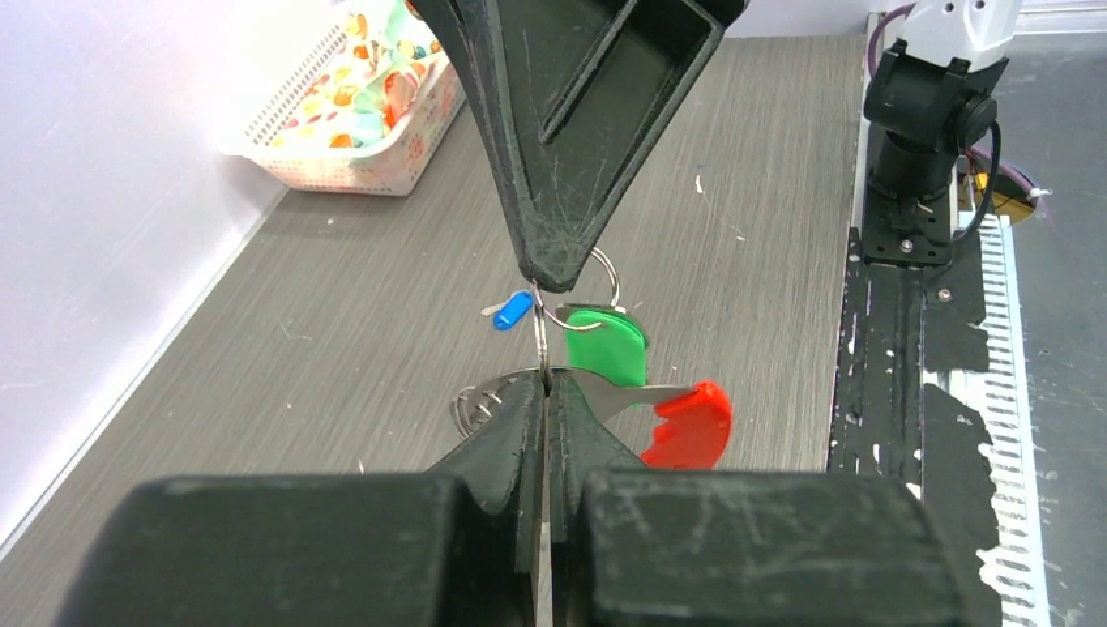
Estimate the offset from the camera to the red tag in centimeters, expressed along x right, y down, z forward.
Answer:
(4.4, 3.5, 18.3)
